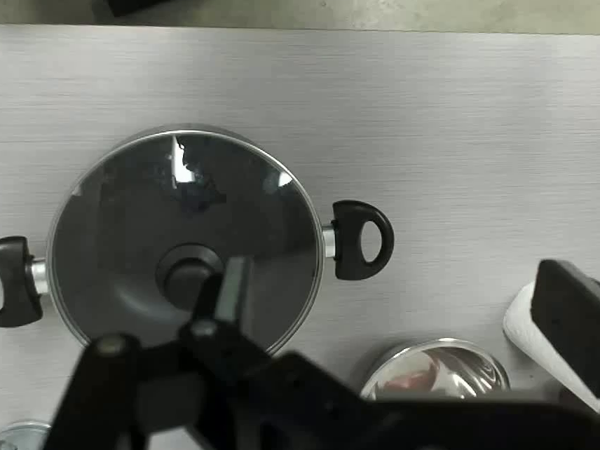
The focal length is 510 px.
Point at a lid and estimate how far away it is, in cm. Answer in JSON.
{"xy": [140, 203], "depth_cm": 47.1}
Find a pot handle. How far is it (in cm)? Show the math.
Pixel: (347, 245)
Edge pixels: (361, 201), (366, 278)
Size in pixels = √((366 − 361)² + (278 − 201)²) = 77 px
Physical size ≈ 7.4 cm
Distance from the camera = focal length × physical size ÷ size in pixels = 510 × 7.4 ÷ 77 = 49.0 cm
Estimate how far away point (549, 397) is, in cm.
74.2
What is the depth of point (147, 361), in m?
0.11
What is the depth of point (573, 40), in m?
0.59
